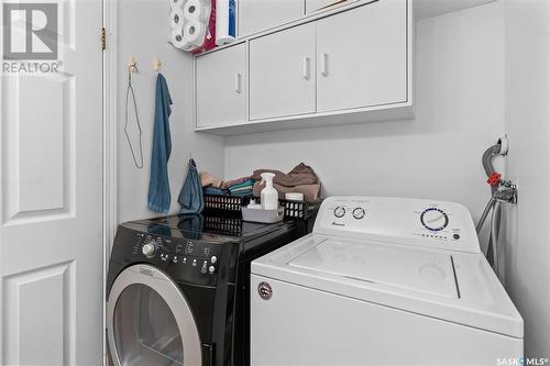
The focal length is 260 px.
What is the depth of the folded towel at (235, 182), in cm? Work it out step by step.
Endpoints: (220, 184), (250, 177)
Real span: about 21.1 cm
Span in the image = sqrt((250 - 220)^2 + (184 - 177)^2) = 31 px
Depth = focal length * real span / span in the image = 260 * 21.1 / 31 = 177.0 cm
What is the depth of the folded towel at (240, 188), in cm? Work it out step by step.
Endpoints: (228, 189), (252, 187)
Real span: about 16.7 cm
Span in the image = sqrt((252 - 228)^2 + (189 - 187)^2) = 24 px
Depth = focal length * real span / span in the image = 260 * 16.7 / 24 = 180.9 cm
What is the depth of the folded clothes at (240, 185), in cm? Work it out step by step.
Endpoints: (228, 190), (255, 180)
Real span: about 18.9 cm
Span in the image = sqrt((255 - 228)^2 + (190 - 180)^2) = 29 px
Depth = focal length * real span / span in the image = 260 * 18.9 / 29 = 169.4 cm
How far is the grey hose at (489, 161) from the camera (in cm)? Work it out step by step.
Endpoints: (494, 144), (488, 176)
Real span: about 16.2 cm
Span in the image = sqrt((494 - 488)^2 + (176 - 144)^2) = 33 px
Depth = focal length * real span / span in the image = 260 * 16.2 / 33 = 127.6 cm
